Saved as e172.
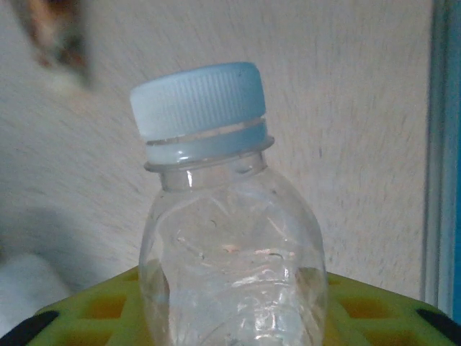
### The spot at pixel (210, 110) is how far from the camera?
about 6 cm

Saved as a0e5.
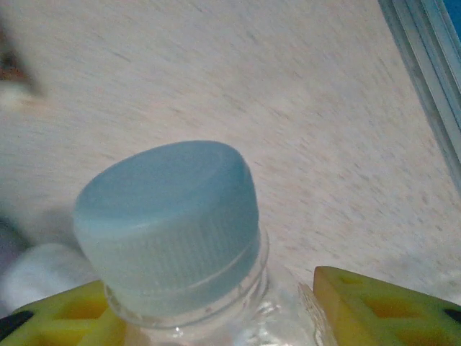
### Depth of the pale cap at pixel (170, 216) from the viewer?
about 5 cm

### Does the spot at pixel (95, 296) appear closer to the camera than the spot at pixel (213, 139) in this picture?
yes

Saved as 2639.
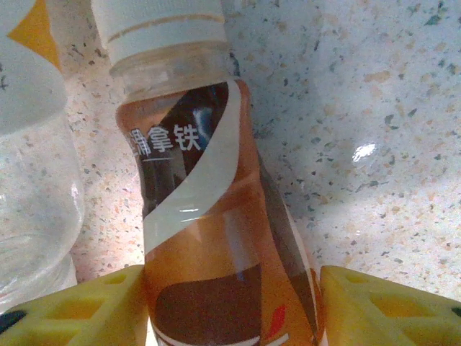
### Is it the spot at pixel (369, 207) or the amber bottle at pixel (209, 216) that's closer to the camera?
the amber bottle at pixel (209, 216)

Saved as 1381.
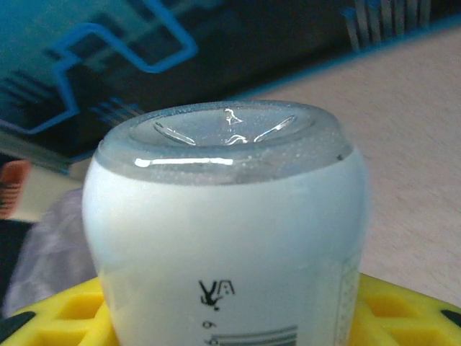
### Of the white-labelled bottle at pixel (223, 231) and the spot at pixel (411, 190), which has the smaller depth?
the white-labelled bottle at pixel (223, 231)

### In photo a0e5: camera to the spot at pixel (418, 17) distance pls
about 24 cm

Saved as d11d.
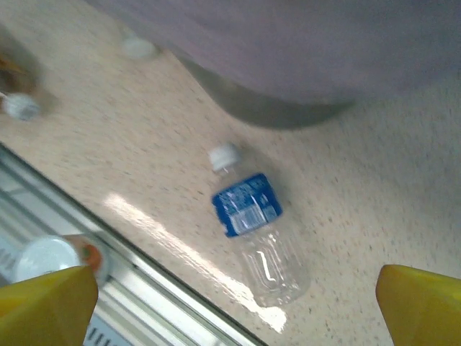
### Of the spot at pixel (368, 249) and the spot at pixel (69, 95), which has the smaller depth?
the spot at pixel (368, 249)

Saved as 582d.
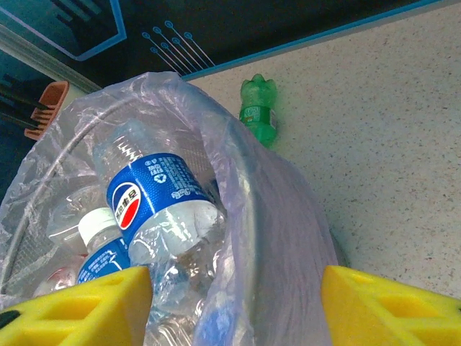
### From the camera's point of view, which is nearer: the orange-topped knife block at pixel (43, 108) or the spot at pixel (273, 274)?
the spot at pixel (273, 274)

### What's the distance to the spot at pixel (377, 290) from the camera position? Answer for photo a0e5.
about 7 cm

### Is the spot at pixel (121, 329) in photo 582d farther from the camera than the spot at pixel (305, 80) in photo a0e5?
no

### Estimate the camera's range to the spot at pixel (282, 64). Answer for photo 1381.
about 57 cm

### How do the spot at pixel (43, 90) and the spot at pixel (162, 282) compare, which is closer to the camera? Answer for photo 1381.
the spot at pixel (162, 282)

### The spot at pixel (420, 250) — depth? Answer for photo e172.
about 29 cm

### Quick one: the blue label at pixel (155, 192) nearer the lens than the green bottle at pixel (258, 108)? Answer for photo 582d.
yes

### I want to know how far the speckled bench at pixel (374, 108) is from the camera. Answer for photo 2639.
about 9 cm

